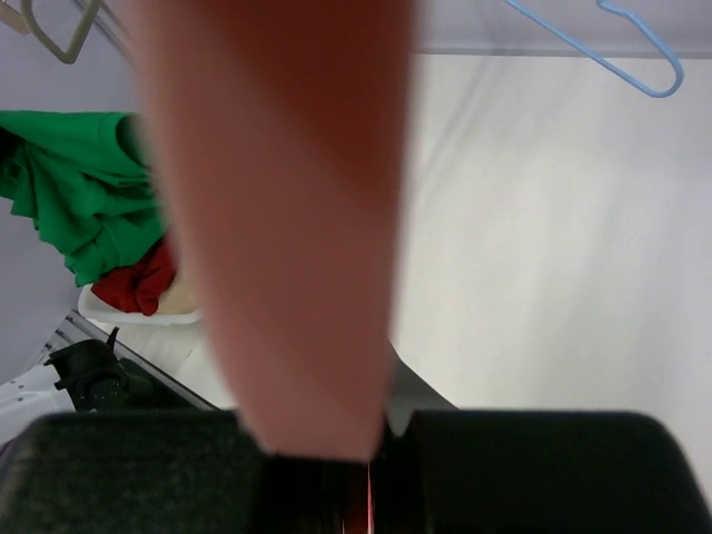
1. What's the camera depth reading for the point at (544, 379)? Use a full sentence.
The estimated depth of the point at (544, 379) from the camera is 0.476 m.
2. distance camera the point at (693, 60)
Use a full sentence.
From where the picture was taken, the point at (693, 60) is about 0.595 m away.
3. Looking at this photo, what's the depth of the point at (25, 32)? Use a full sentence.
The camera is separated from the point at (25, 32) by 0.571 m.
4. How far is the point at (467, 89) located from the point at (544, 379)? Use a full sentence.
The point at (467, 89) and the point at (544, 379) are 0.490 m apart.
